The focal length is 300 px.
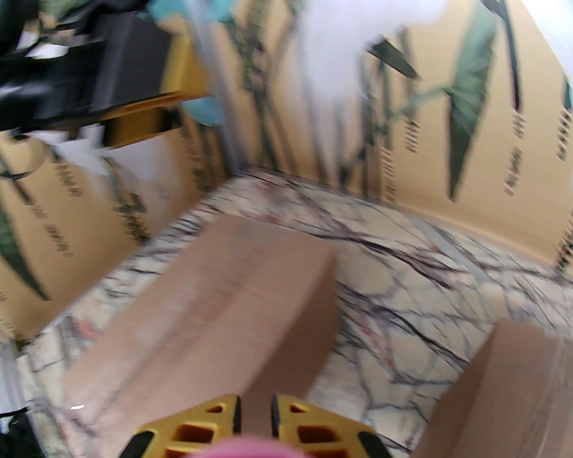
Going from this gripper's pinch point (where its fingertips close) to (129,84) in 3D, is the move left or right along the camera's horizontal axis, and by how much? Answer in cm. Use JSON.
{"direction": "left", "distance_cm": 6.4}

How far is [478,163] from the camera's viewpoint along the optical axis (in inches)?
14.15

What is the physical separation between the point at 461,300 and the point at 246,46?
603 mm

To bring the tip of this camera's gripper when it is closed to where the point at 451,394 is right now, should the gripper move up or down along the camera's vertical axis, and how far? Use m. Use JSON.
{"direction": "down", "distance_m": 0.101}

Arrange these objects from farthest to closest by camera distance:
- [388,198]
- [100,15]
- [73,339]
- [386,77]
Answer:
[388,198] → [73,339] → [386,77] → [100,15]

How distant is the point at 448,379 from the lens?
25.8cm

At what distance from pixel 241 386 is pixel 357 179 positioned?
492 mm

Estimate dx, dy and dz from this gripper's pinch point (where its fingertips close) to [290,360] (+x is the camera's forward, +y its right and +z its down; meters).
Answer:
(0.126, 0.023, 0.050)

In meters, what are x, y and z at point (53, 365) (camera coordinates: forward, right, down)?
(0.382, -0.350, 0.229)

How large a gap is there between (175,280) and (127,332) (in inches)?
2.38

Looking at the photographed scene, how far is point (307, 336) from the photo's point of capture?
23.4 cm

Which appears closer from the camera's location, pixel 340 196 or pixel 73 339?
pixel 73 339

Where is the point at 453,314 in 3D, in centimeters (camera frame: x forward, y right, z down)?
(31.9, 25.8, 10.9)

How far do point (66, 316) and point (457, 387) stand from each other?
61.0cm

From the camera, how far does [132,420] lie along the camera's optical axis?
150mm

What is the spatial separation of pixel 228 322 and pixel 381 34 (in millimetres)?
444

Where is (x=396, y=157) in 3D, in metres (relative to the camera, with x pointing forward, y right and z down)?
(0.473, 0.243, -0.131)

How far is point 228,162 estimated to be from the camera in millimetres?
769

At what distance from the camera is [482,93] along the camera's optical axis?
291mm

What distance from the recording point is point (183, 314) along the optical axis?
8.34 inches

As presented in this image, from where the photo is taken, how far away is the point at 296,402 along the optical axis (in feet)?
0.252

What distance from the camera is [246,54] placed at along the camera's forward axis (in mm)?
552

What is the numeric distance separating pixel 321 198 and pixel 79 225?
1.607ft

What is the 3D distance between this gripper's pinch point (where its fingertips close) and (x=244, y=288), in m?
0.131

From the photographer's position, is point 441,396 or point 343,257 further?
point 343,257

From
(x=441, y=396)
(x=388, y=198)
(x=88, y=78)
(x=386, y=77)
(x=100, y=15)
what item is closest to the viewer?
(x=88, y=78)

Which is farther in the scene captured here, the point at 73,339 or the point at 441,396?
the point at 73,339
